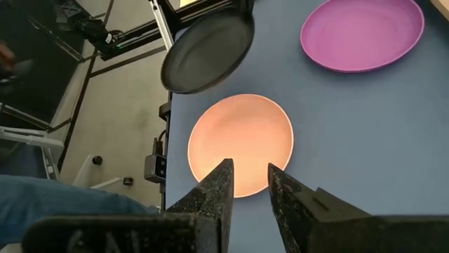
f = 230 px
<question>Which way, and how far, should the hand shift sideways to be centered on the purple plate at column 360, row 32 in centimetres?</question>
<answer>24 centimetres to the right.</answer>
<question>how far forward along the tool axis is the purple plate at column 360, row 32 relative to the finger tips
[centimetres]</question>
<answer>Around 36 centimetres.</answer>
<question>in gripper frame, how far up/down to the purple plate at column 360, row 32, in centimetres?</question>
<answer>7 centimetres up.</answer>
